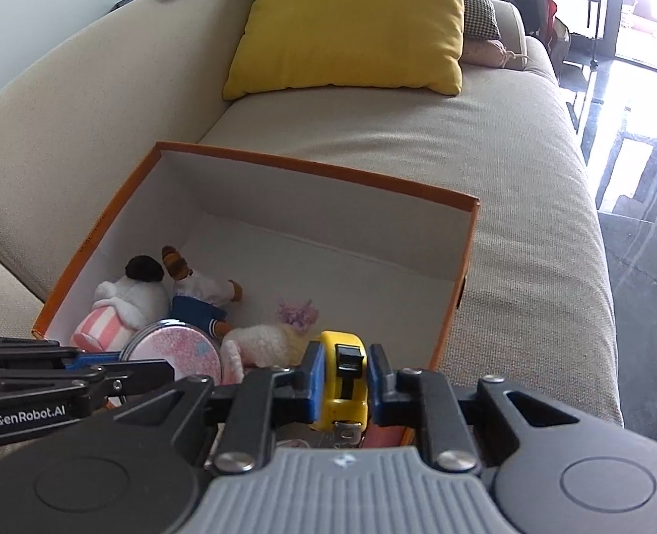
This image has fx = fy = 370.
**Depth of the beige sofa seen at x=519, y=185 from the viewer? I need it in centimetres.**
Approx. 40.9cm.

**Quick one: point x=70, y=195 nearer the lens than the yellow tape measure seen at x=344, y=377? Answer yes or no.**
No.

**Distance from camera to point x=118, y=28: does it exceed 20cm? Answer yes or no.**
Yes.

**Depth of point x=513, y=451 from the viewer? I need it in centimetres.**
Approx. 6.0cm.

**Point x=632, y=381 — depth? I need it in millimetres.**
Approx. 583mm.

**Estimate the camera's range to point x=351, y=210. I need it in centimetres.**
Approx. 29.6cm.

